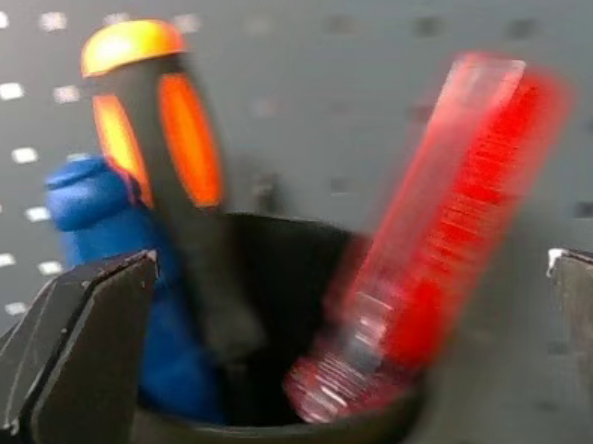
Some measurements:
orange-and-black screwdriver position in the image = (x=164, y=173)
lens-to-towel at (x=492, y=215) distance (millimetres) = no towel in this image
